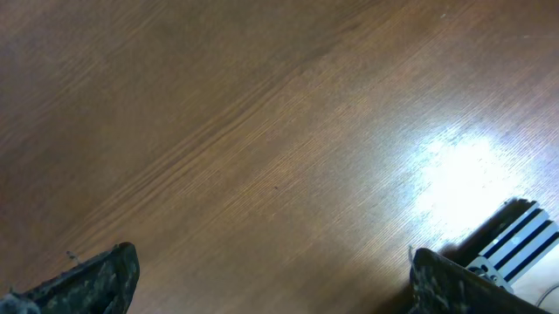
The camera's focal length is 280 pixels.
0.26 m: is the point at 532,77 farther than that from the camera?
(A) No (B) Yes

B

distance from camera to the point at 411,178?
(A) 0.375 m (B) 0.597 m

A

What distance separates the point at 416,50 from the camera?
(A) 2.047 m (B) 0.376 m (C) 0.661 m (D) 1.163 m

B

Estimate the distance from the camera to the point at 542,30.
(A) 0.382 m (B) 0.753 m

A

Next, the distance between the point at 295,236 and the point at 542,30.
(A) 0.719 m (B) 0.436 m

B

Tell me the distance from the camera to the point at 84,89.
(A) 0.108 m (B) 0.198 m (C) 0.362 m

C

